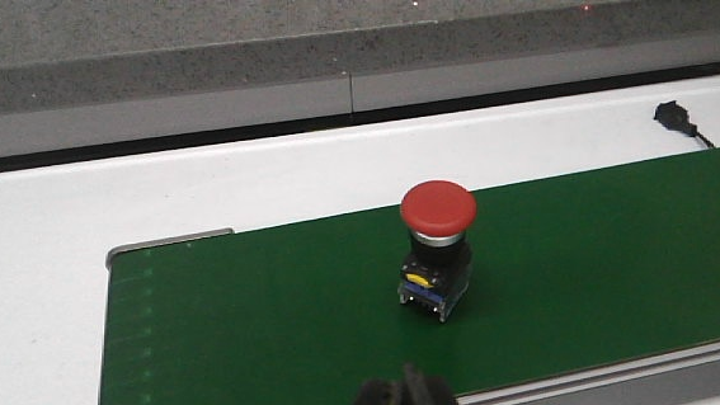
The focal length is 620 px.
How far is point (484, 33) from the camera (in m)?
0.539
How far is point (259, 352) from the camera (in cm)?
34.8
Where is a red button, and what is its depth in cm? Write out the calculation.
Pixel: (438, 208)
Endpoints: (401, 208), (475, 208)
Span in the image = 475 - 401 = 74 px
Real span ~ 3.6 cm
Distance = focal length * real span / span in the image = 620 * 3.6 / 74 = 30.2 cm
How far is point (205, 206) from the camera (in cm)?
52.2
